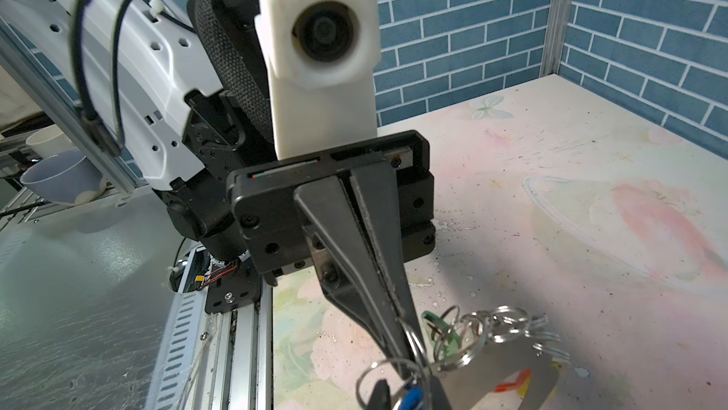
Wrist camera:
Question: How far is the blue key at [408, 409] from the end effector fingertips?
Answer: ~0.7 in.

